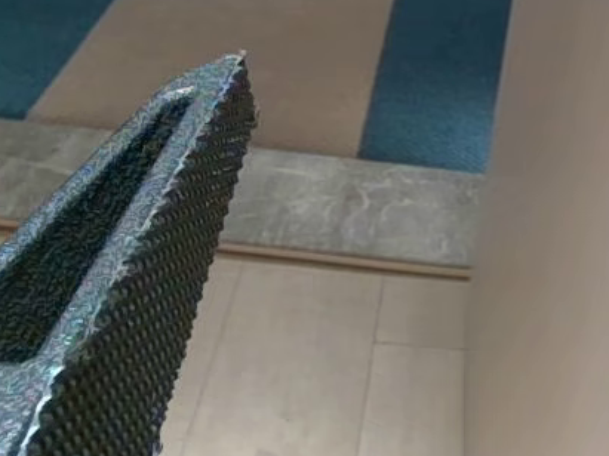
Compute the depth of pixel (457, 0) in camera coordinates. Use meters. Pixel (457, 0) sits about 1.982 meters away.
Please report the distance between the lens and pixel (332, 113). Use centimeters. Roughly 168.3 centimeters.
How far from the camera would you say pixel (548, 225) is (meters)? Roughly 0.650 meters from the viewpoint.
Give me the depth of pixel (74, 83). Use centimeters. Somewhere near 175.5 centimeters.
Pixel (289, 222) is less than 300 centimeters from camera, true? yes
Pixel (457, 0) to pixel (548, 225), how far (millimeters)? I'd say 1422 millimeters.
